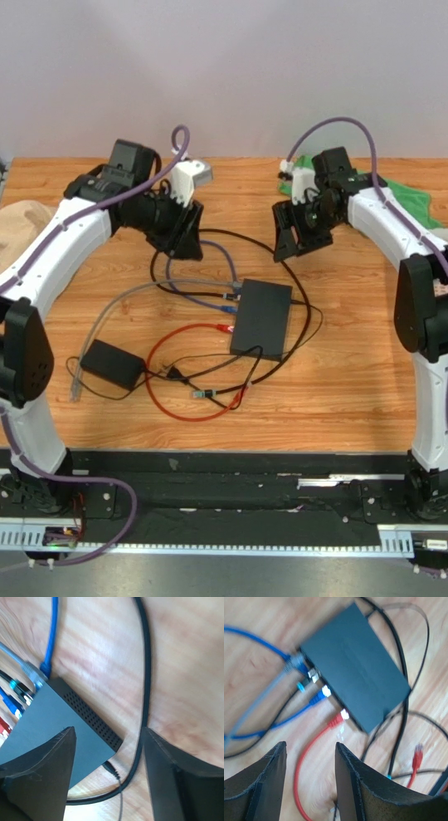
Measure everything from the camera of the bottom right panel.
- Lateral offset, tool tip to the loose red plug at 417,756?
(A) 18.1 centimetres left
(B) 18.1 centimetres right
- B
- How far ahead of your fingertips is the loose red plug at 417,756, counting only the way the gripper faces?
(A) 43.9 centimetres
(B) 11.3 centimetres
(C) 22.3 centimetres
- B
